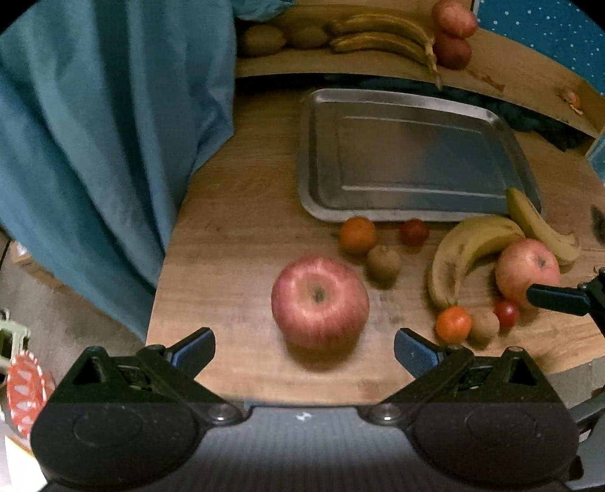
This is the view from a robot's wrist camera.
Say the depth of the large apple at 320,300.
0.168 metres.
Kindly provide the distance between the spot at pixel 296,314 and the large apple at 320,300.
0.017 metres.
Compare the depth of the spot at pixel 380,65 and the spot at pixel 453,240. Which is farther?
The spot at pixel 380,65.
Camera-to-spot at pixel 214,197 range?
0.277 metres.
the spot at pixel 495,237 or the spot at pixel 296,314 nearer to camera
The spot at pixel 296,314.
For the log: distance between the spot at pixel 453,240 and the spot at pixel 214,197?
0.234 metres.
